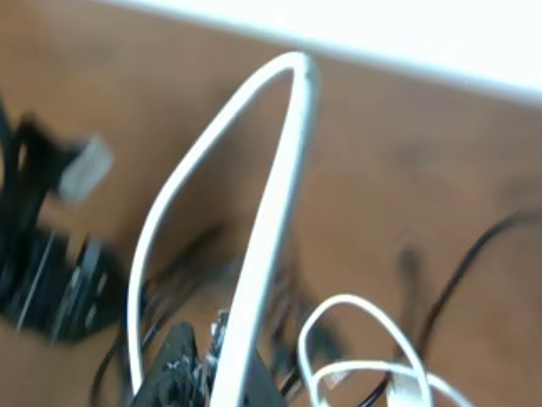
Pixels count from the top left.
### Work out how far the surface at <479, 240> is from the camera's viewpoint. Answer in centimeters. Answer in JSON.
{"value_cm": 44.8}

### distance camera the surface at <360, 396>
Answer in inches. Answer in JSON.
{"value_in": 15.8}

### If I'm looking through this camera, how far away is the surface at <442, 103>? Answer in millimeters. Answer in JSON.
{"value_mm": 524}

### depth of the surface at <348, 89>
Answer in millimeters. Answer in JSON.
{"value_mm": 553}

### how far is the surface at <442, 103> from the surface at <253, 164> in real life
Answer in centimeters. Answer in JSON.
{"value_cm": 18.3}

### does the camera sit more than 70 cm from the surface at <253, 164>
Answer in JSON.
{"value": false}

